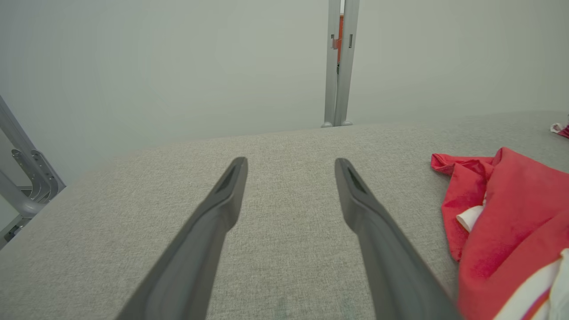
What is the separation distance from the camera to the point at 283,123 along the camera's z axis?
71.7 cm

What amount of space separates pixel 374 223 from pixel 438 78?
0.794 metres

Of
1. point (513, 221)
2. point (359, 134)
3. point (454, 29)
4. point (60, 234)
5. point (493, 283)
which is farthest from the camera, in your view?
point (454, 29)

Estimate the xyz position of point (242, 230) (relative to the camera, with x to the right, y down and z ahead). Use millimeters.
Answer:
(-42, 78, 217)

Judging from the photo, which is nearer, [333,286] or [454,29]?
[333,286]

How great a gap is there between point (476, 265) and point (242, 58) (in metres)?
0.621

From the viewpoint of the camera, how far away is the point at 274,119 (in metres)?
0.706

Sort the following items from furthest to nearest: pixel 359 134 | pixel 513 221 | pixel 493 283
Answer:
pixel 359 134
pixel 513 221
pixel 493 283

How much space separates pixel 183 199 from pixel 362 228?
0.239 meters

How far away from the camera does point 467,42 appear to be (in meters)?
0.619

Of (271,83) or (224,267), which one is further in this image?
(271,83)

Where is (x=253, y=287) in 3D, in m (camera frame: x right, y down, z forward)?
(-0.025, 0.108, 0.173)

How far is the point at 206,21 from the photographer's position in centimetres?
54.7

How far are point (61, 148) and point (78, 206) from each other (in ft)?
2.117

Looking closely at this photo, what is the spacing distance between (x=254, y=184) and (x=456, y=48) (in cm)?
74.1

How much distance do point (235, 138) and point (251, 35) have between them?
13.27 inches

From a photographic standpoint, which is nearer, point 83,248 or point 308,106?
point 83,248

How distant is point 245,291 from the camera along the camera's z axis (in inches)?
6.70

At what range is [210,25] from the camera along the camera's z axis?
1.815 feet

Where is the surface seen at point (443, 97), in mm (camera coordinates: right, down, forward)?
(527, -186, 709)

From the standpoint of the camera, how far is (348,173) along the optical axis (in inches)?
3.84

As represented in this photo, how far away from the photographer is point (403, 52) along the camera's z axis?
0.624m

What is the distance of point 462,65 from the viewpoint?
656 mm
